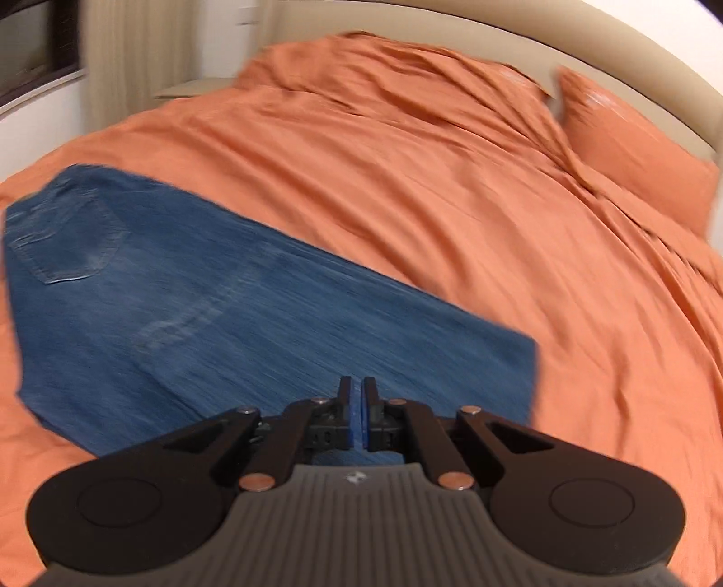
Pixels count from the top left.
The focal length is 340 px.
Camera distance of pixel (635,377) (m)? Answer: 0.268
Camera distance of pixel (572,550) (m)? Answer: 0.034
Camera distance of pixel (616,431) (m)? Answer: 0.224
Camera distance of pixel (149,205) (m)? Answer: 0.345
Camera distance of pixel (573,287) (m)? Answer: 0.355
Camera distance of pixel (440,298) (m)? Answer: 0.310
